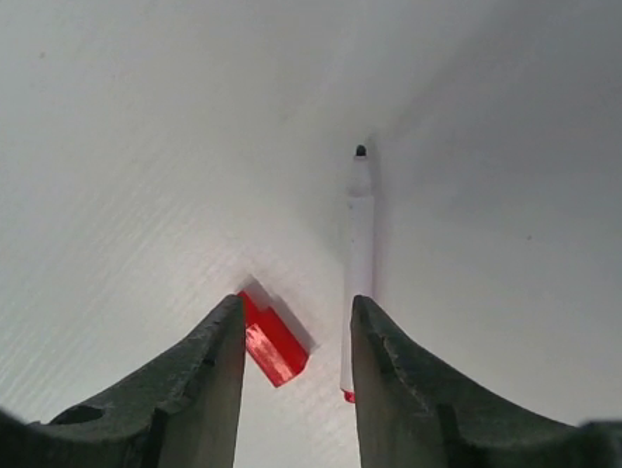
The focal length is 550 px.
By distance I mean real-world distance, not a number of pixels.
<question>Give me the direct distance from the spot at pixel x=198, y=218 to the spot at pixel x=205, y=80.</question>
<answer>4.6 centimetres</answer>
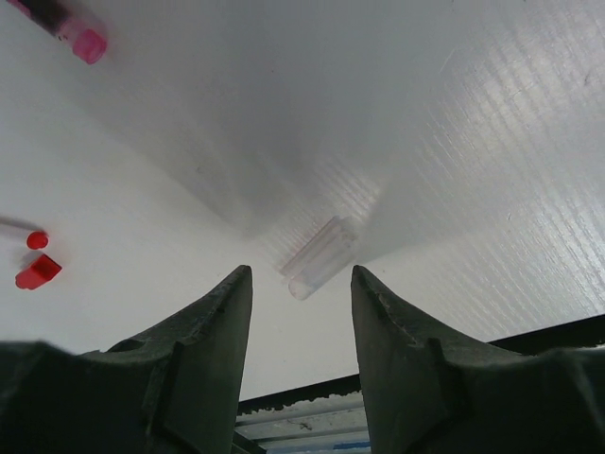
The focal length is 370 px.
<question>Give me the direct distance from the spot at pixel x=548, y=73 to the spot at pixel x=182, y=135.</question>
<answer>11.6 centimetres</answer>
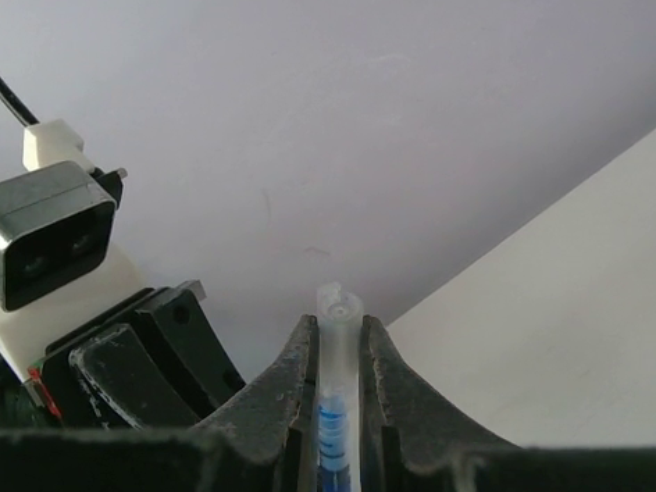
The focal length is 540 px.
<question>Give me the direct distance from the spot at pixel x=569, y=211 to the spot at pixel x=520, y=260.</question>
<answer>9.1 centimetres</answer>
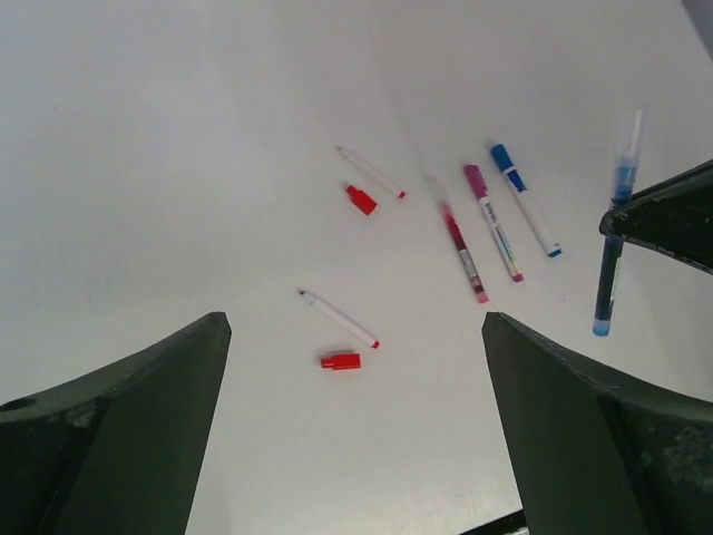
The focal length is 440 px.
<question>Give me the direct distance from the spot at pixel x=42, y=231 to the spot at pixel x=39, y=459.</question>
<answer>37.3 centimetres</answer>
